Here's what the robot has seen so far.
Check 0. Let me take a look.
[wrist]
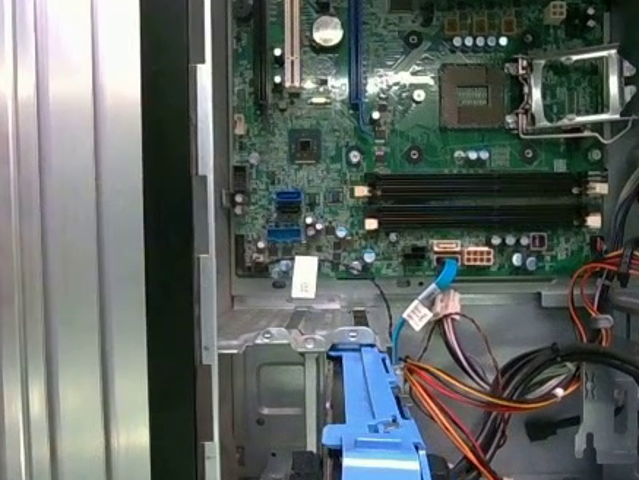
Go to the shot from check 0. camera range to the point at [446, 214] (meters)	0.373
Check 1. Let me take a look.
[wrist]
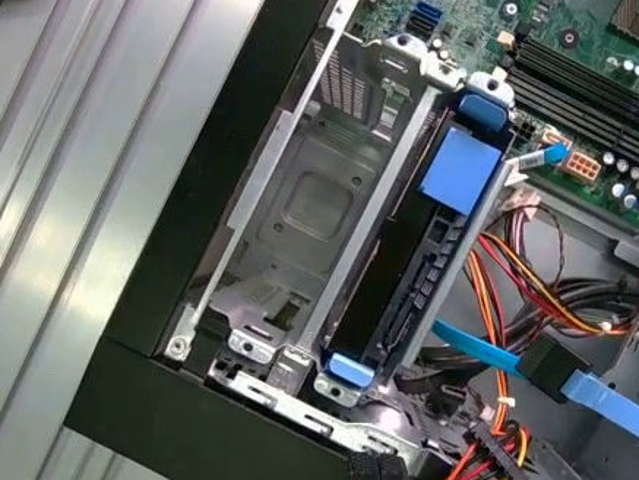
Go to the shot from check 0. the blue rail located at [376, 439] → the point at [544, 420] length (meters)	0.300
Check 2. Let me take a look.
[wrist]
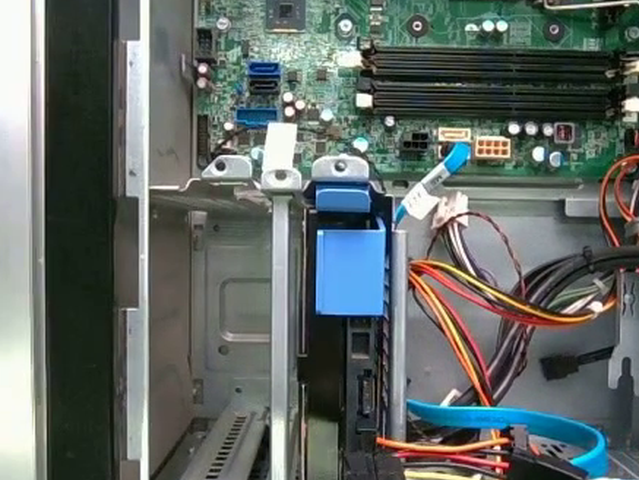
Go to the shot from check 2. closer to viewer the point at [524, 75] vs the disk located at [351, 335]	disk located at [351, 335]
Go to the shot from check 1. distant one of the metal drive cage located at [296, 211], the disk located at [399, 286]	metal drive cage
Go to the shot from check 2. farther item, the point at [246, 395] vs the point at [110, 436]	point at [246, 395]
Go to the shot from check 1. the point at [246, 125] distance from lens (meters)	0.196
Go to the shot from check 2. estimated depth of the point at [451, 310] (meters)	0.263
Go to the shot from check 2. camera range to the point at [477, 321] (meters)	0.326
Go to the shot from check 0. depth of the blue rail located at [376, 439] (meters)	0.137
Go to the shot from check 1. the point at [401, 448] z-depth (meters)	0.200
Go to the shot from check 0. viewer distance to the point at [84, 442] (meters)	0.411
